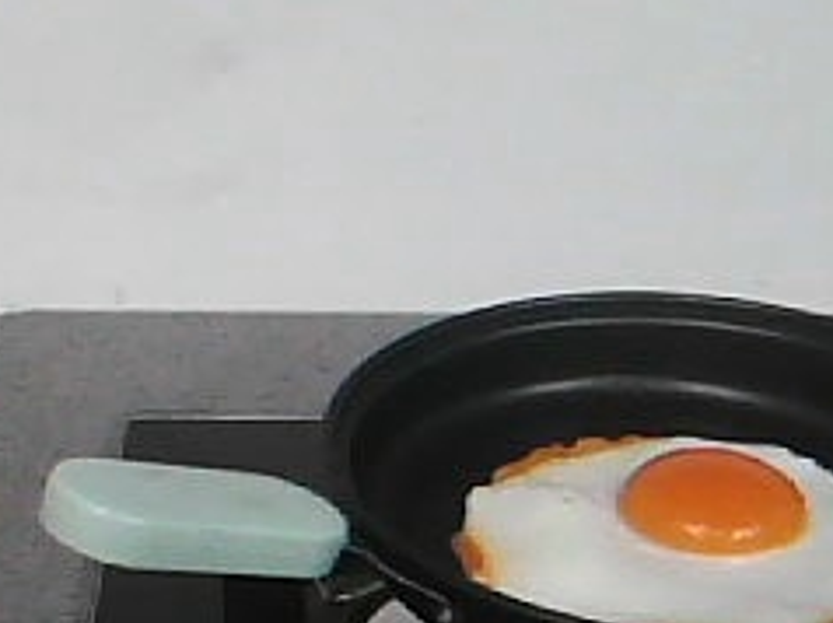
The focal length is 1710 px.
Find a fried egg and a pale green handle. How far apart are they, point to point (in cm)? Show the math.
Fried egg: at (666, 537), depth: about 39.1 cm
Pale green handle: at (124, 512), depth: about 32.2 cm
Offset across the image: about 12.0 cm
Depth offset = 39.1 - 32.2 = 6.9 cm
Straight-line distance = sqrt(offset across the image^2 + depth offset^2) = sqrt(12.0^2 + 6.9^2) = 13.8 cm
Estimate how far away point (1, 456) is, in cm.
58.8
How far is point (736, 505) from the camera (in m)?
0.40
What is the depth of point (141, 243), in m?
0.68
